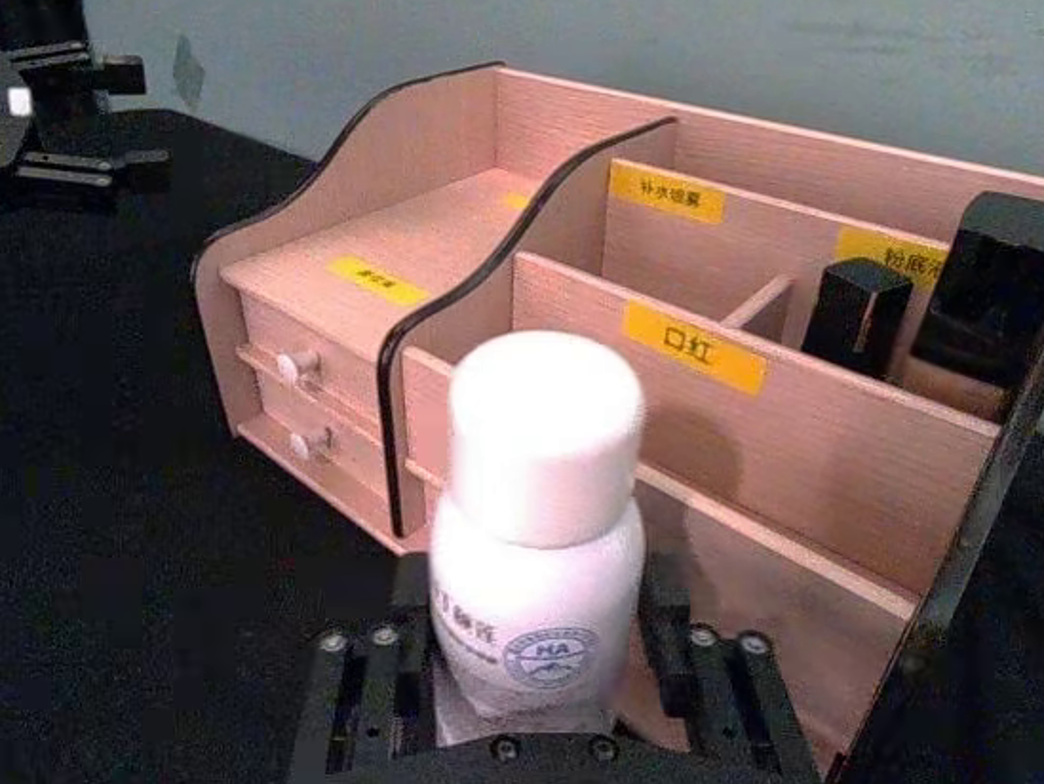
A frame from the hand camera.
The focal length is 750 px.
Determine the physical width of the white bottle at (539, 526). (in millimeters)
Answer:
39 mm
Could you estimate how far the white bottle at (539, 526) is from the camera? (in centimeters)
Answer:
12.4 cm
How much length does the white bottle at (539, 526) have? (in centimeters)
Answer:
7.3 cm
